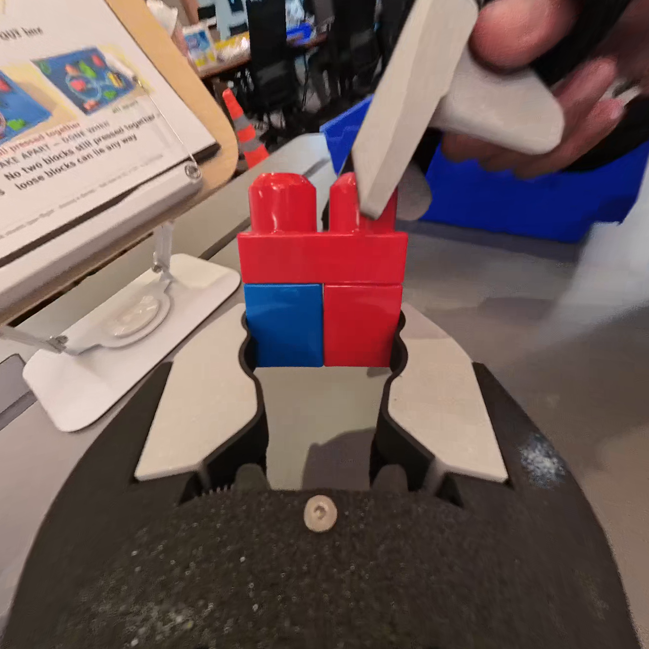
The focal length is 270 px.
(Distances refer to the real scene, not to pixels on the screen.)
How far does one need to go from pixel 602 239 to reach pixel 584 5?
0.846 ft

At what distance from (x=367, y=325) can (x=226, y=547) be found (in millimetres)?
84

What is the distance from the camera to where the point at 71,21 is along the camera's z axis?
0.625ft

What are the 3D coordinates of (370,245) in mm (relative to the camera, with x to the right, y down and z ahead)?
(17, -29, 100)

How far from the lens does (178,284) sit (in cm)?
35.1

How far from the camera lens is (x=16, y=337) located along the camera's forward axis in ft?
0.703

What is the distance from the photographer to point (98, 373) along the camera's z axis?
0.904 ft

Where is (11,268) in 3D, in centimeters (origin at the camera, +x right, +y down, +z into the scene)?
(-17.7, -3.1, 15.4)

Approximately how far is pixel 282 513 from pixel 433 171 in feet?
1.059

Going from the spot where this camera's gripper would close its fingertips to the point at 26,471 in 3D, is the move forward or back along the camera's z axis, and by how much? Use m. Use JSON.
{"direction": "forward", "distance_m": 0.082}

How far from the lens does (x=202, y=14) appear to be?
10.431ft

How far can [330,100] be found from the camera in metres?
3.203

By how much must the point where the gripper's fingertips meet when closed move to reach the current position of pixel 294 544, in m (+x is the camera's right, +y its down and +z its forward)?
(-0.004, 0.046, -0.098)

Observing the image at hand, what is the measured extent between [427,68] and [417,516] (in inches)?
4.06

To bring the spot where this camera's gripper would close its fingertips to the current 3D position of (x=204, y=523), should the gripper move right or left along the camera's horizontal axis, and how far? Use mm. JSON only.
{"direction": "left", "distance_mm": 20}

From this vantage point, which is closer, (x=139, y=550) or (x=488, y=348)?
(x=139, y=550)

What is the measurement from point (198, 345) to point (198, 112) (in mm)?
250

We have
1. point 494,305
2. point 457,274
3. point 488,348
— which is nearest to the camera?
point 488,348

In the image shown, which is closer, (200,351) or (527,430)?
(527,430)

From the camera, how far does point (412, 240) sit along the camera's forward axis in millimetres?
315

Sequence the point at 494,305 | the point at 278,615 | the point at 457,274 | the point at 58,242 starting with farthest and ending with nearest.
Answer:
1. the point at 457,274
2. the point at 494,305
3. the point at 58,242
4. the point at 278,615

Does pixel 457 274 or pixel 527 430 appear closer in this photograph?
pixel 527 430

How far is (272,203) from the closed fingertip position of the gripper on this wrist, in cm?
5.9

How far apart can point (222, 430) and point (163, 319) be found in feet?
0.950

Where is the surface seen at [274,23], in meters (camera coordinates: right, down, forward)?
(-0.386, -2.346, 2.124)

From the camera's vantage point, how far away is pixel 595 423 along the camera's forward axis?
16.4 centimetres

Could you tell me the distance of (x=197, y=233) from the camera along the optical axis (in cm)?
44.4
